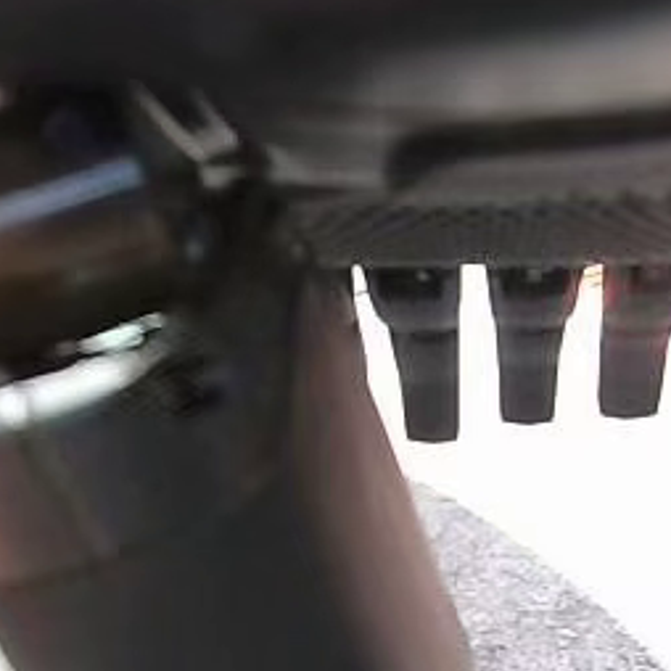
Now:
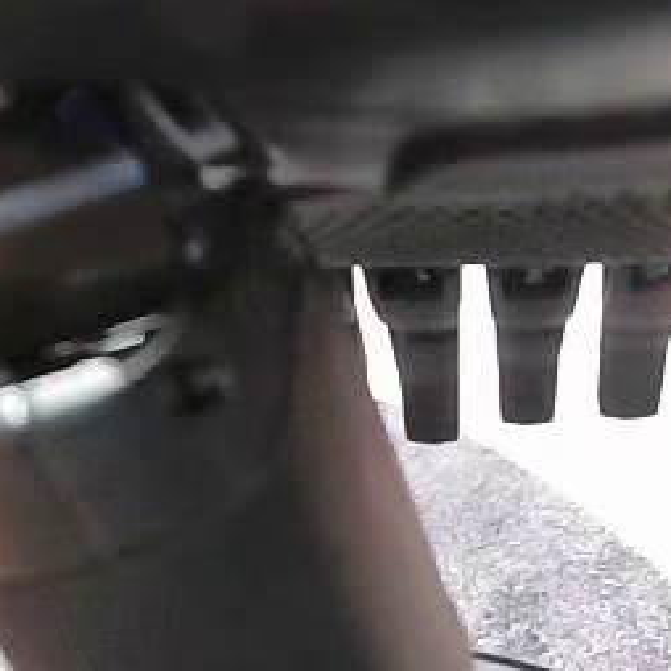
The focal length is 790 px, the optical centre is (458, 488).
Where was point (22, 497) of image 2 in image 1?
on the gripper
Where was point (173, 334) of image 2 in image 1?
on the gripper
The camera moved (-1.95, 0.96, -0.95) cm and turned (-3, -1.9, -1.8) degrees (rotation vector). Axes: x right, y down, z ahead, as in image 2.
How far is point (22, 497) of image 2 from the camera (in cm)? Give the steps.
Match in image 1: it moves with the camera, so can't triangulate
Depth by eye ~ 4.2 cm
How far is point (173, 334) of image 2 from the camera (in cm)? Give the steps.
Match in image 1: it moves with the camera, so can't triangulate
Depth by eye ~ 4.5 cm
